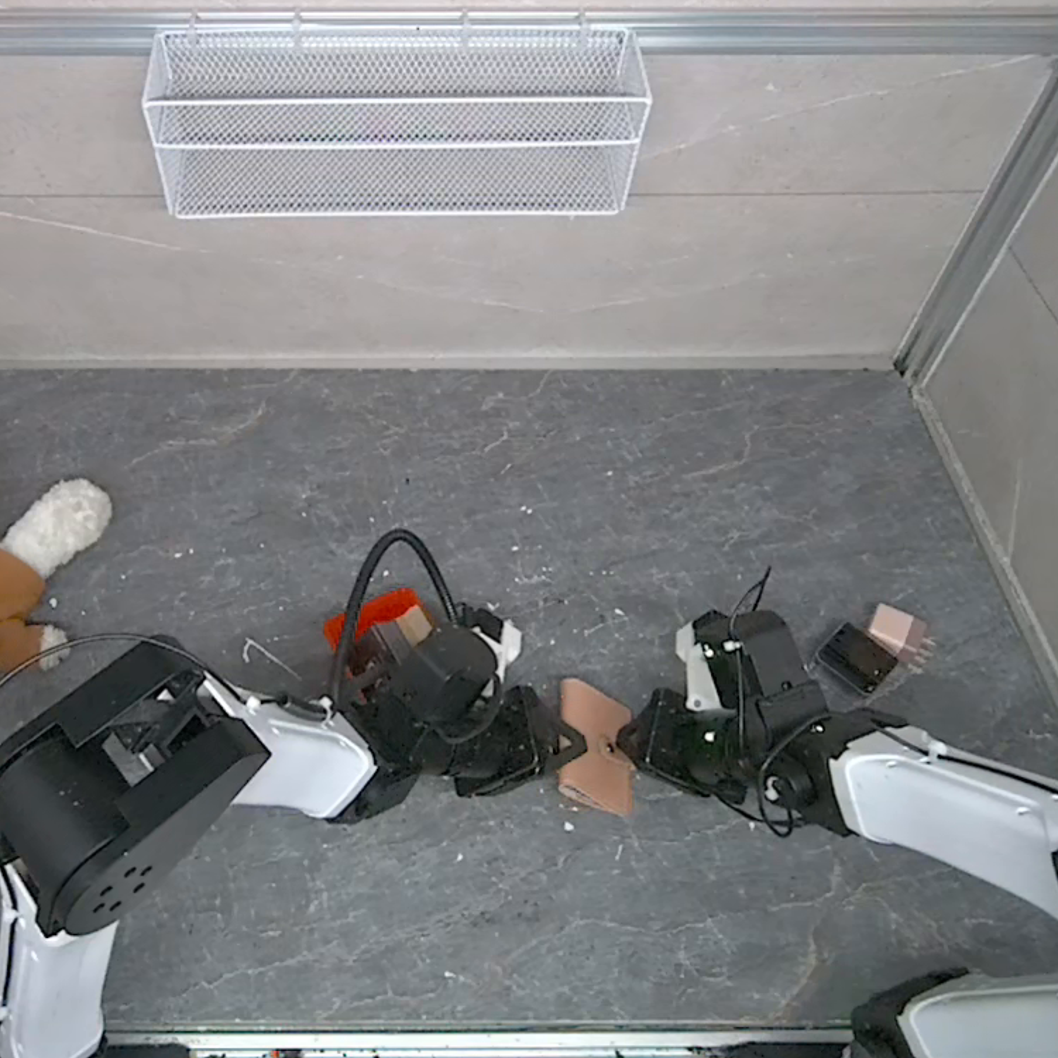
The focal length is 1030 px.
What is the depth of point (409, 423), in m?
1.179
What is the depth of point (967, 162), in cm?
106.0
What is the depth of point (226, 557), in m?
1.063
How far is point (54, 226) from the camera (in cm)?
111.4
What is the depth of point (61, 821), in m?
0.497
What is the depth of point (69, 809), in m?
0.500
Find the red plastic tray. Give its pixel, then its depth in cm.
(381, 611), 97.9 cm
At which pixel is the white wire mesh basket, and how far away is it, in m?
(574, 154), 1.005 m
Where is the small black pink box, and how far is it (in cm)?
(861, 658), 96.0 cm
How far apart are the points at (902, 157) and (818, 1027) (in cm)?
82.3
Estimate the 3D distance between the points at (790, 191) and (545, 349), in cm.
32.5
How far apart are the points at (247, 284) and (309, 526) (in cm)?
29.9
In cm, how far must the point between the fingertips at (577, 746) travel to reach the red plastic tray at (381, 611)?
21.8
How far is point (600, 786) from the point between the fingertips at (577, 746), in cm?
4.1
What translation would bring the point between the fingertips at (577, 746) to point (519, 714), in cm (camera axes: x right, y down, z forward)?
-6.0, -4.7, -7.3
